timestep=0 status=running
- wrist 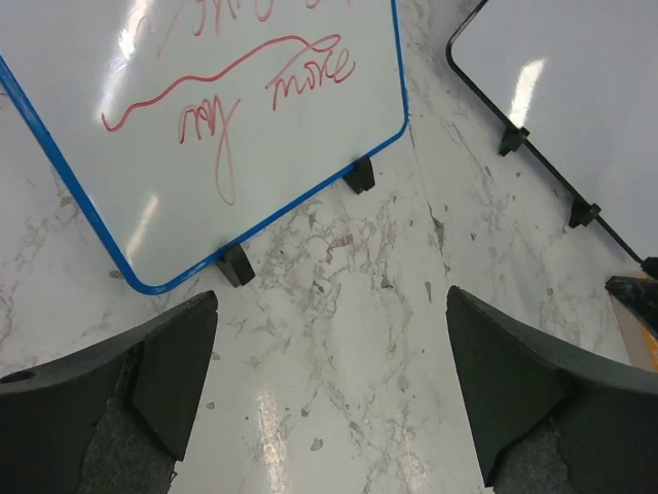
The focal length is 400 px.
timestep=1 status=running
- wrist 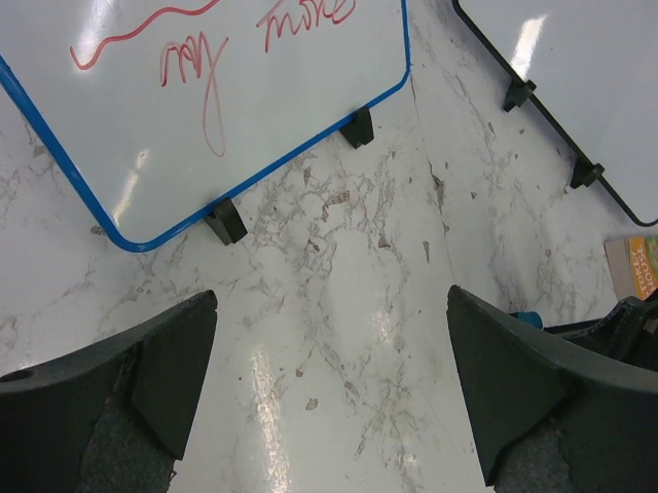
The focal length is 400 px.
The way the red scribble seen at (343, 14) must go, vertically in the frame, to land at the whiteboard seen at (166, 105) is down.
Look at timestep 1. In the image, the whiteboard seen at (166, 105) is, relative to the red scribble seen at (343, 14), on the left.
